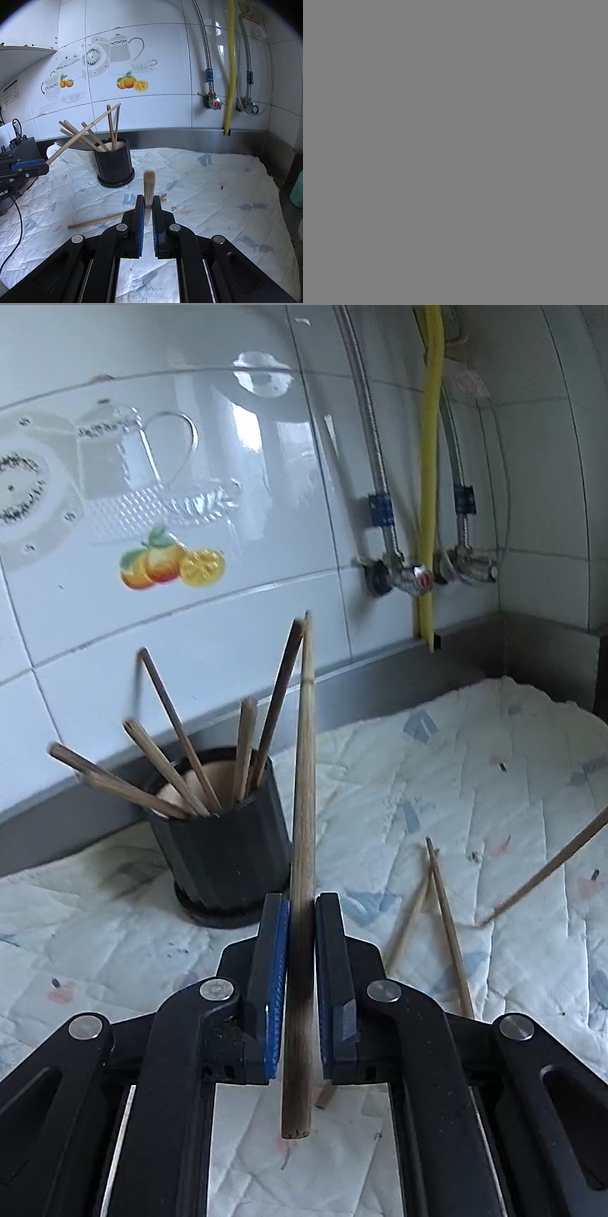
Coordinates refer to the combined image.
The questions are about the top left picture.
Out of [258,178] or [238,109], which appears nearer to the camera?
[258,178]

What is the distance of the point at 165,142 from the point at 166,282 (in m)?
0.385

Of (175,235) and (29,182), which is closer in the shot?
(175,235)

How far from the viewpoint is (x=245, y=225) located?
22.4 centimetres

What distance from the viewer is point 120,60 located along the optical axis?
37.9cm

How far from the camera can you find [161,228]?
76mm

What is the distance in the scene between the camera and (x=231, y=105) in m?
0.394

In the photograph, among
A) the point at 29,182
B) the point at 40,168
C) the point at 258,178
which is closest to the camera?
the point at 40,168

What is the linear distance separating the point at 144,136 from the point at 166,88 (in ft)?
0.553

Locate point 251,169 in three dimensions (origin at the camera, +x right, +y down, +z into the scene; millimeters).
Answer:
(315, 52, 371)

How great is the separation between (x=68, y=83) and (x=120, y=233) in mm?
533

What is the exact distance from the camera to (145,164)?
0.468 meters

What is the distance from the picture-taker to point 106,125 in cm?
47.9

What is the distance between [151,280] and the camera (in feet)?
0.504

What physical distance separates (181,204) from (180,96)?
1.037ft

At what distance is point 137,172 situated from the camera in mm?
441

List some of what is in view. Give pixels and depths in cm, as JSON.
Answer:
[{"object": "holder", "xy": [113, 163], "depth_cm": 35.4}]

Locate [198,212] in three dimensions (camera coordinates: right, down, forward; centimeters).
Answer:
(10.3, 13.1, 28.0)
